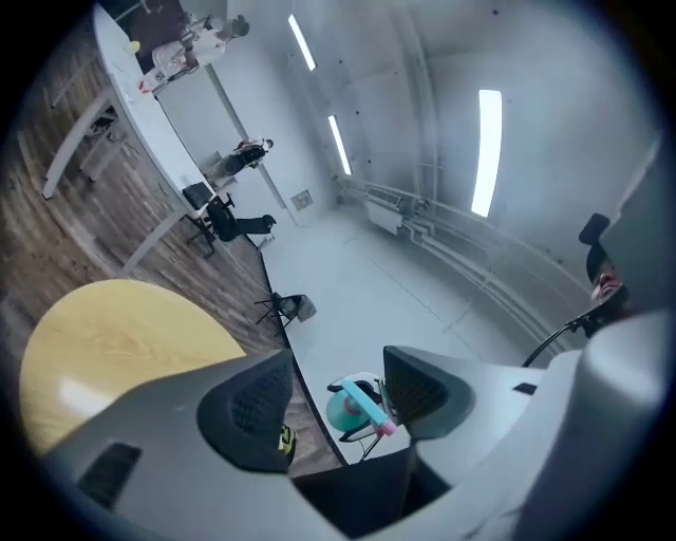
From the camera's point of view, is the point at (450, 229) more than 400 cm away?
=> no
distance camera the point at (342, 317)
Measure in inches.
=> About 108.9 in.
